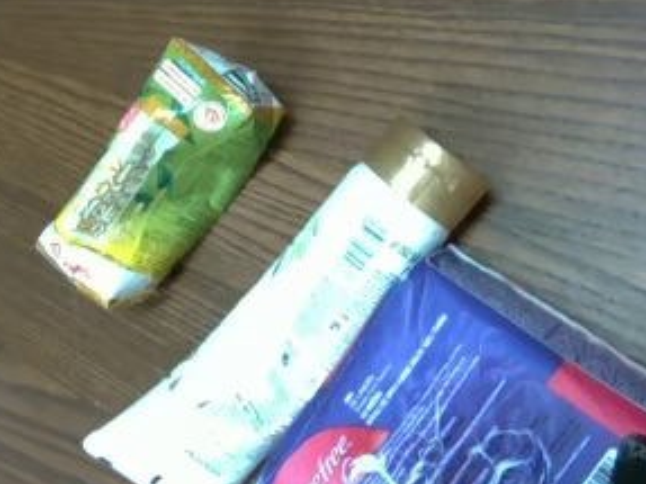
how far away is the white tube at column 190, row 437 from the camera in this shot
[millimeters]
319 millimeters

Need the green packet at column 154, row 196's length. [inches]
5.2 inches

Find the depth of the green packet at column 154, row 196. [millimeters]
357 millimeters

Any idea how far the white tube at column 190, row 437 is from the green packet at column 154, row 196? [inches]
4.5 inches

